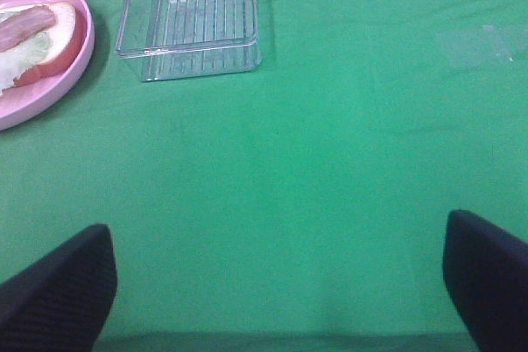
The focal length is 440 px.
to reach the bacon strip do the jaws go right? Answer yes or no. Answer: no
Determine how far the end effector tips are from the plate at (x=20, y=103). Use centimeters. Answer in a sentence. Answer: The gap between the jaw tips and the plate is about 39.5 centimeters.
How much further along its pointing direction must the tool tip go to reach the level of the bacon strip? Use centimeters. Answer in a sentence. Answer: In the gripper's forward direction, the gap from the tips to the bacon strip measures 37.1 centimeters.
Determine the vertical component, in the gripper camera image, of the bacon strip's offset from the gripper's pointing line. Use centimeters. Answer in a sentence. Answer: On the wrist cam picture, the bacon strip is away from where the fingers aim, vertically, by 2.1 centimeters up.
